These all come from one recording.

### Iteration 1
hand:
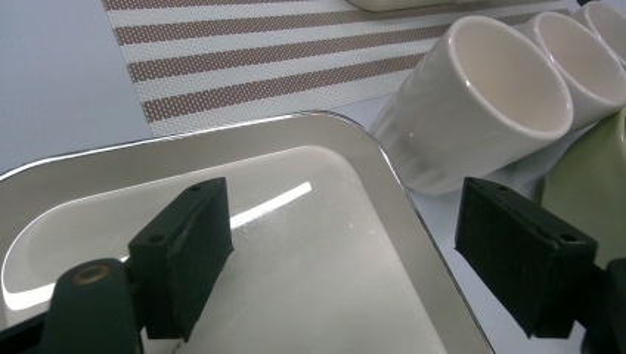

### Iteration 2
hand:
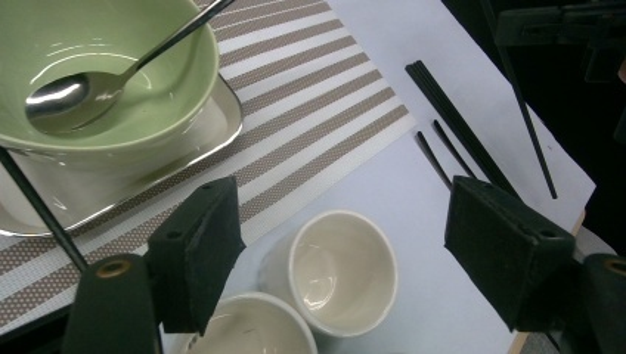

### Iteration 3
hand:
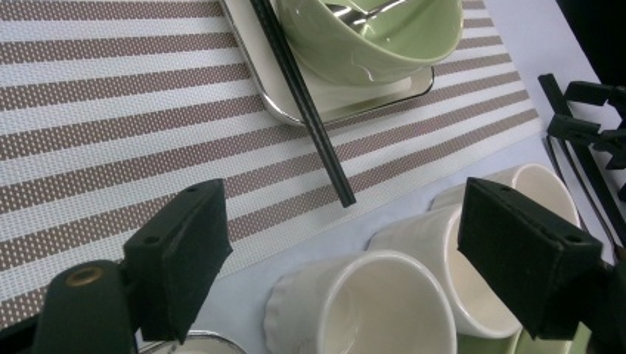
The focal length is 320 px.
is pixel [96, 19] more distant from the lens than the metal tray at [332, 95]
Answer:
no
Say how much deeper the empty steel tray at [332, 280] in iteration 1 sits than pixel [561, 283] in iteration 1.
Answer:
0.07 meters
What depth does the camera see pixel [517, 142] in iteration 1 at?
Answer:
0.12 meters
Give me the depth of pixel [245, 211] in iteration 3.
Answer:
0.18 meters
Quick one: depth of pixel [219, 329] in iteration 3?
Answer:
0.15 meters
